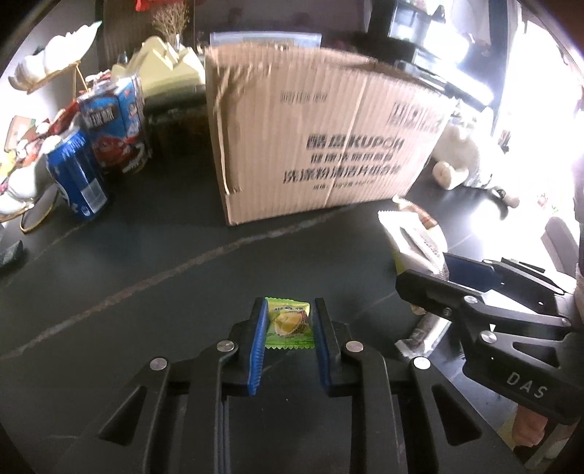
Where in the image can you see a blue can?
(79, 175)

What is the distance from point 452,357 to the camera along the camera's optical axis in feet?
0.500

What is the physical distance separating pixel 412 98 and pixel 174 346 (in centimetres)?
27.7

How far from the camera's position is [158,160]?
0.269m

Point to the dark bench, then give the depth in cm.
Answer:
[146, 263], 18.0 cm

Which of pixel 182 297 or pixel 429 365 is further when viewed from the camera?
pixel 182 297

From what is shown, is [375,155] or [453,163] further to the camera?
[453,163]

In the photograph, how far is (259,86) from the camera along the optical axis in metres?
0.107

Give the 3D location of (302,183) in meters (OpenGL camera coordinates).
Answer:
(0.011, 0.057, -0.192)

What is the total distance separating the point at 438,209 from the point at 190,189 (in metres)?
0.334

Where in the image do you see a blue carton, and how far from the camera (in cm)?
[117, 124], 18.3 cm

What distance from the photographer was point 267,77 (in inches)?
4.07

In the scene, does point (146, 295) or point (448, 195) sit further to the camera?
point (448, 195)

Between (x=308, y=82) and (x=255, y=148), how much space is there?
60 millimetres

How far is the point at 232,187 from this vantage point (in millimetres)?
171

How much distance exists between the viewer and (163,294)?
0.546ft

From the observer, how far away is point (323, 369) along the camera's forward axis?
72 millimetres

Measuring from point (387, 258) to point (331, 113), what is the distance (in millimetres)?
146

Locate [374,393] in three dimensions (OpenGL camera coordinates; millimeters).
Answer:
(25, -43, -53)

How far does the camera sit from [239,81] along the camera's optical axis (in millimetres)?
101
